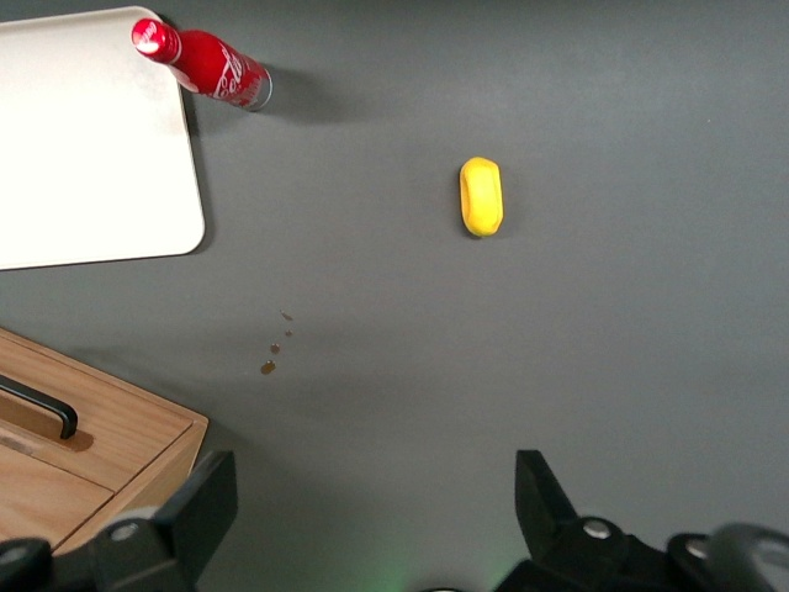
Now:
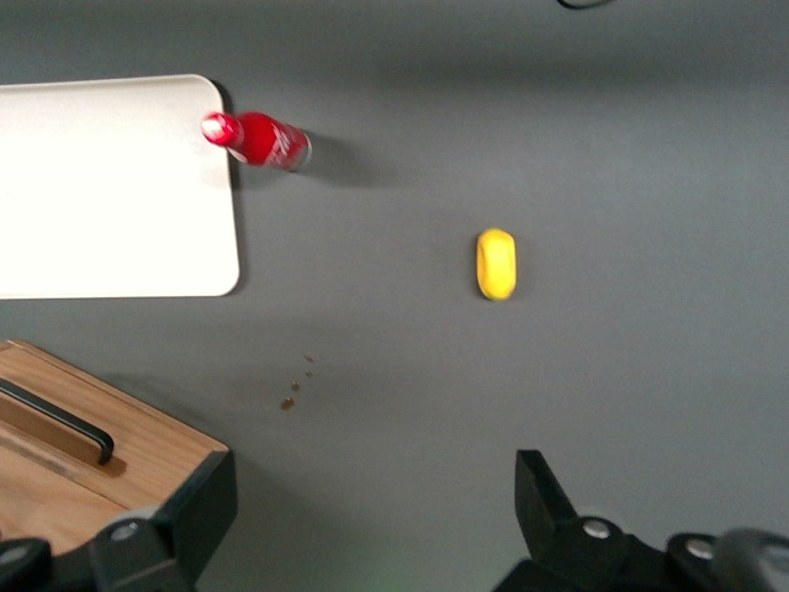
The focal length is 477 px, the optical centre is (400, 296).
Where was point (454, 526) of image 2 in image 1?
[454, 486]
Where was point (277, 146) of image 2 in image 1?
[228, 69]
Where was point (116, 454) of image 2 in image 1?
[81, 428]
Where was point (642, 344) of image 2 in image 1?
[644, 276]
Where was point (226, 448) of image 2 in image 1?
[206, 419]
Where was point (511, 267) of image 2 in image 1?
[496, 198]
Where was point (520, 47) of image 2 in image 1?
out of view
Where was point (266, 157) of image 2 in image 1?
[217, 83]
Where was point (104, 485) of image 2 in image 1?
[67, 459]
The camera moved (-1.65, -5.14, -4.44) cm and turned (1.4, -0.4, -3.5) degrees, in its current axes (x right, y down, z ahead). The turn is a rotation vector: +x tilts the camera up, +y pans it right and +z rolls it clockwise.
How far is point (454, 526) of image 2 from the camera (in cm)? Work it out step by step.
Match in image 1: (454, 486)
Lens distortion: small
Without the rotation = (454, 486) rotated by (-1.4, 0.4, 3.5) degrees = (446, 503)
Parallax in y = 503 − 526 = -23 px
Pixels from centre = 503 − 296 = 207 px
Depth = (focal length × move down − pixels from centre × move ahead) ÷ parallax = (477 × (-5.14) − 207 × (-4.44)) ÷ (-23) = (-2451.78 − (-919.08)) ÷ (-23) = -1532.7 ÷ (-23) = 66.6 cm
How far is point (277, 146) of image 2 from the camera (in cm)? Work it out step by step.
Match in image 1: (228, 69)
Lens distortion: small
Without the rotation = (228, 69) rotated by (-1.4, 0.4, 3.5) degrees = (247, 74)
Parallax in y = 74 − 146 = -72 px
Pixels from centre = 74 − 296 = -222 px
Depth = (focal length × move down − pixels from centre × move ahead) ÷ parallax = (477 × (-5.14) − (-222) × (-4.44)) ÷ (-72) = (-2451.78 − 985.68) ÷ (-72) = -3437.46 ÷ (-72) = 47.7 cm
